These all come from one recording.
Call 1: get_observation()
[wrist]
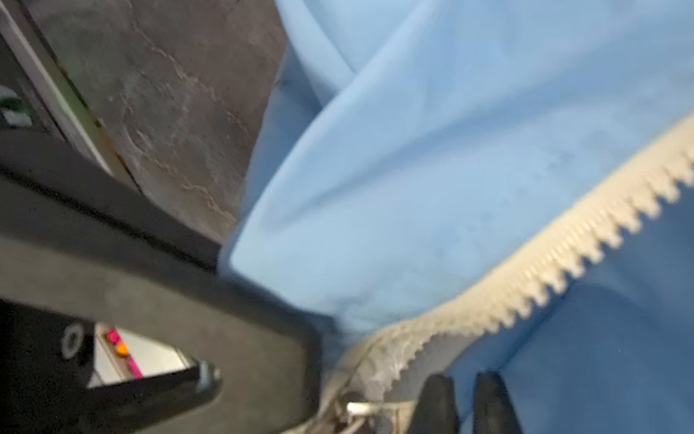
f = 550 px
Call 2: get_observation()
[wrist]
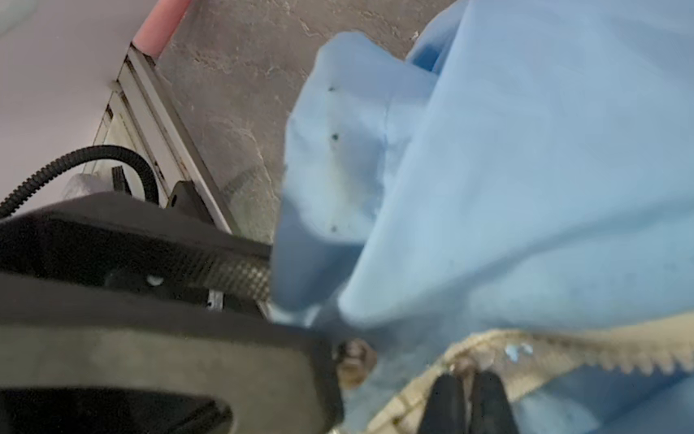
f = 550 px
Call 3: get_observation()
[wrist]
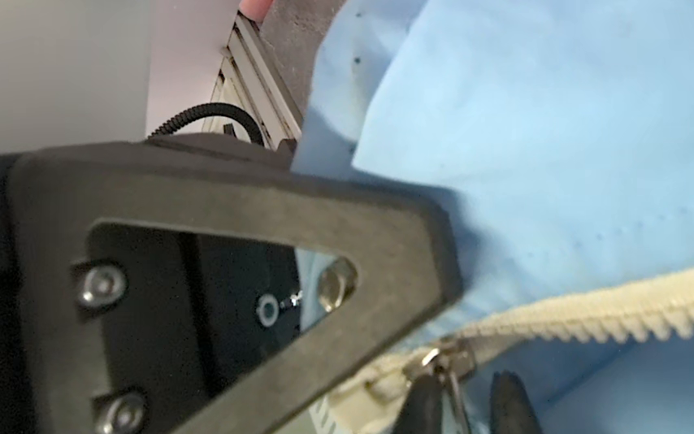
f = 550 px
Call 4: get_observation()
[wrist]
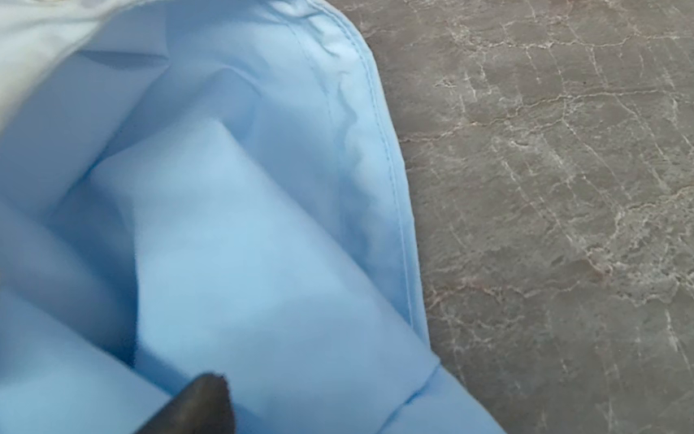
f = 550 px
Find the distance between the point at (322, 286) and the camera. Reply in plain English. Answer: I'd estimate 14.1 centimetres.
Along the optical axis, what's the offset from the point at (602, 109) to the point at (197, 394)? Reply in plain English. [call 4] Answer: Approximately -11.7 centimetres.
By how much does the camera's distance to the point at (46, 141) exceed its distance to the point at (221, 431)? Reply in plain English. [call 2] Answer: 57.6 centimetres, approximately.
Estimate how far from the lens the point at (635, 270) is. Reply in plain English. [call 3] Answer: 7.2 centimetres or so.
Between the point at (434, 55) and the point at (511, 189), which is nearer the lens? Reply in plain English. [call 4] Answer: The closer one is the point at (511, 189).
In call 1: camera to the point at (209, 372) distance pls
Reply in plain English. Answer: Its depth is about 10.7 centimetres.
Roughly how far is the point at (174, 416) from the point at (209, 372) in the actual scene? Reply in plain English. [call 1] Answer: Just about 0.7 centimetres.
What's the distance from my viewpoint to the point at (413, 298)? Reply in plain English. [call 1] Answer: It's 9.8 centimetres away.
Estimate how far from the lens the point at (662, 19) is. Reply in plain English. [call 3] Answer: 5.9 centimetres, roughly.
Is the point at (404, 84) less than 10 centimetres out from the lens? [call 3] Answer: Yes.
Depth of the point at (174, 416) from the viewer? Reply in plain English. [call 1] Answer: The depth is 10.6 centimetres.
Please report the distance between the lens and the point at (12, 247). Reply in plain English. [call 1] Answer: I'd estimate 9.8 centimetres.
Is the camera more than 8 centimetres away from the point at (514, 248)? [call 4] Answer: Yes.
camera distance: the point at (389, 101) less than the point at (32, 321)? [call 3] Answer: Yes.
